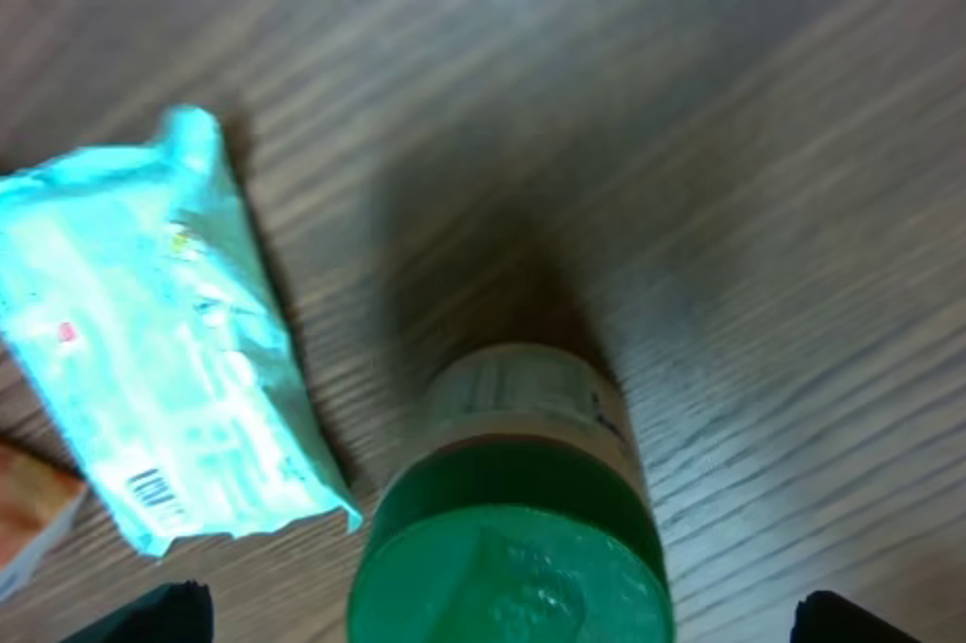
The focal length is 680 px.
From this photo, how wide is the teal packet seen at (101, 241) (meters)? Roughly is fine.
0.07 m
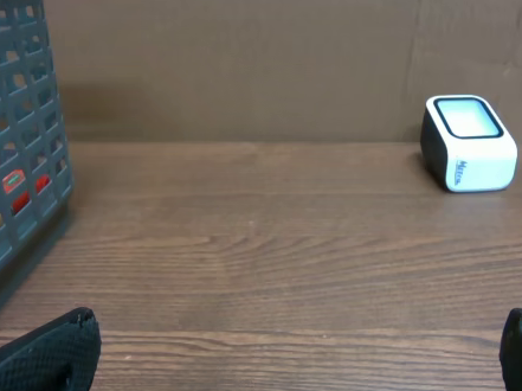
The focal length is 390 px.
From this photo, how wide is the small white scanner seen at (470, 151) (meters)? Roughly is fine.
0.12 m
